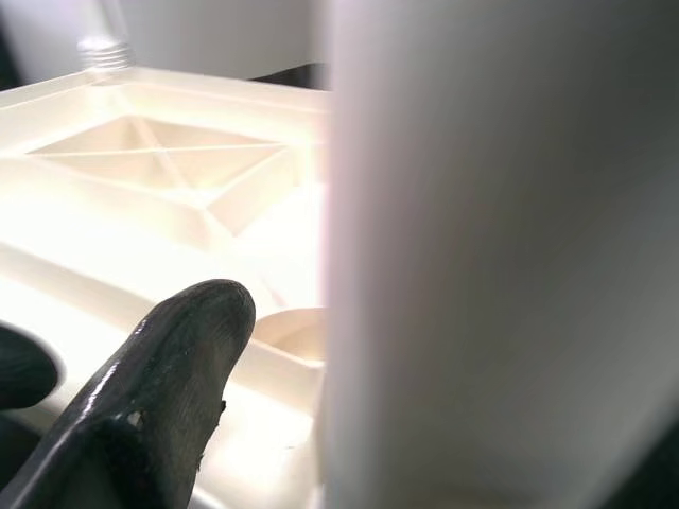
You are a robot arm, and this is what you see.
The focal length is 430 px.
**Question:** Distance, the surface at (169, 398) to the surface at (89, 396) (mm)? Reply in plain English.
**Answer:** approx 11 millimetres

**Question:** Distance, the surface at (246, 330) to the surface at (185, 446) (mm)? Reply in plain English.
**Answer:** approx 31 millimetres

**Question:** Distance, the surface at (121, 353) to the surface at (109, 401) (mm)? Reply in plain English.
**Answer:** approx 14 millimetres

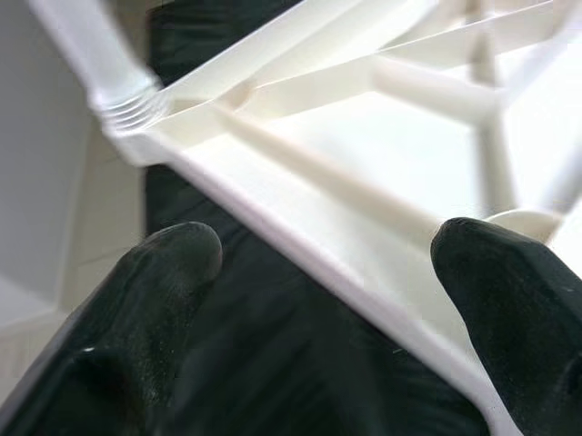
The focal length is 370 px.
**Question:** Distance, the surface at (456, 274) to the surface at (76, 232) (mm)? Reply in plain English.
**Answer:** approx 959 millimetres

**Question:** Distance, the surface at (139, 358) to the surface at (466, 289) (mm)? Reply in plain English.
**Answer:** approx 72 millimetres

**Question:** Distance, the surface at (550, 301) to the surface at (141, 361) (mm)? Reply in plain English.
**Answer:** approx 69 millimetres

